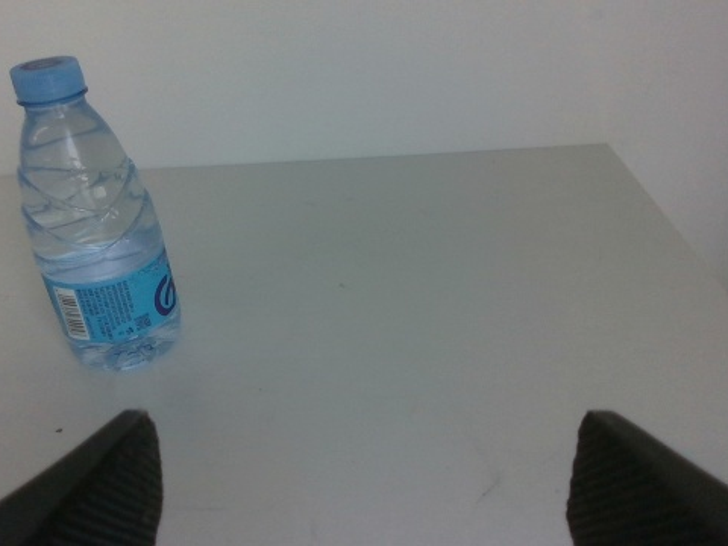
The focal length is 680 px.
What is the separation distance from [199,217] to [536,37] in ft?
1.05

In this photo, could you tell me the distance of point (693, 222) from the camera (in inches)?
27.42

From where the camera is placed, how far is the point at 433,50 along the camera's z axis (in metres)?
0.59

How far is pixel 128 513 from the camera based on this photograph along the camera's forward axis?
10.1cm

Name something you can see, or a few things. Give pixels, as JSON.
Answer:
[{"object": "water bottle", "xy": [97, 228]}]

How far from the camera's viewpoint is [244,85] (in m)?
0.59

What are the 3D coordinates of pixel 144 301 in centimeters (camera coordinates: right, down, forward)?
(-11.8, 1.5, 36.2)

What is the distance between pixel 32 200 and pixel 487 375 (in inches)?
9.71

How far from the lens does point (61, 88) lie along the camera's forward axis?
307 mm

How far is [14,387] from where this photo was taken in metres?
0.37

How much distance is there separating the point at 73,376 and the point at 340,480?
17.3 cm

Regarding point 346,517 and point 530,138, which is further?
point 530,138

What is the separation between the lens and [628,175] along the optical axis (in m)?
0.59

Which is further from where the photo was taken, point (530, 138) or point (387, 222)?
point (530, 138)

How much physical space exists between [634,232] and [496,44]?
20.3cm

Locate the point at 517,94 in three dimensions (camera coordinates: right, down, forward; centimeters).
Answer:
(13.5, -15.6, 61.3)

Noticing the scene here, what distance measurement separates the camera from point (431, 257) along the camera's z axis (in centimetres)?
48.1
